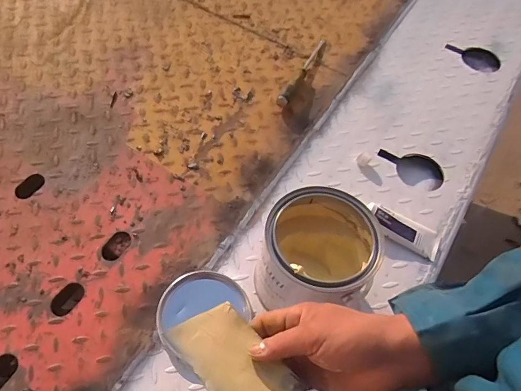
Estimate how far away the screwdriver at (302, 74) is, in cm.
86.0
